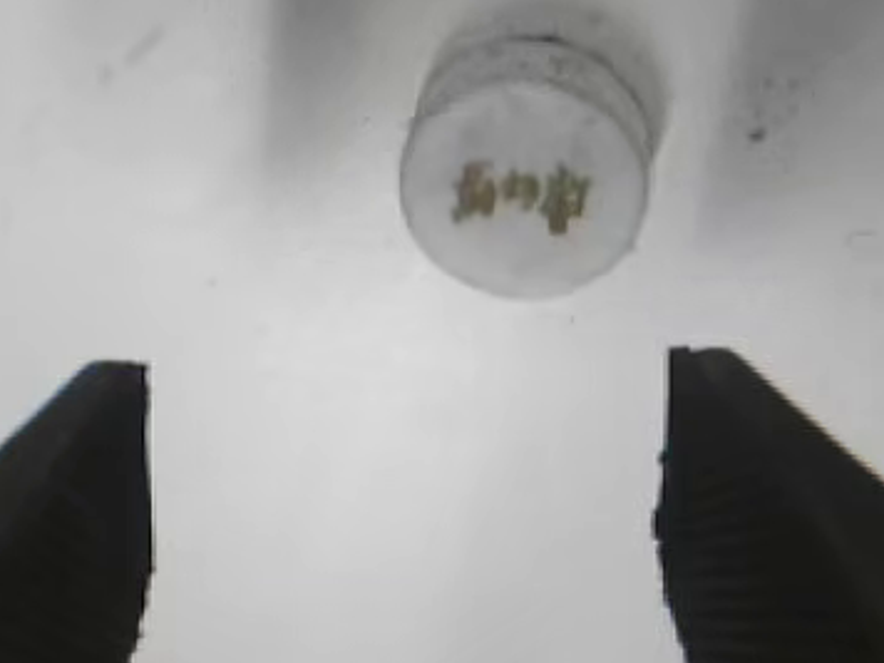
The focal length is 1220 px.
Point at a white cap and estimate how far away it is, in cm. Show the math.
Pixel: (527, 160)
Edges: (527, 38), (527, 296)
Size in the image = 296 - 38 = 258 px
Actual size ~ 2.9 cm
Distance = focal length * actual size / size in the image = 1220 * 2.9 / 258 = 13.7 cm
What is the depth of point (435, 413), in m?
0.164
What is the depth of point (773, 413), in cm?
10.2
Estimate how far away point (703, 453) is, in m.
0.104
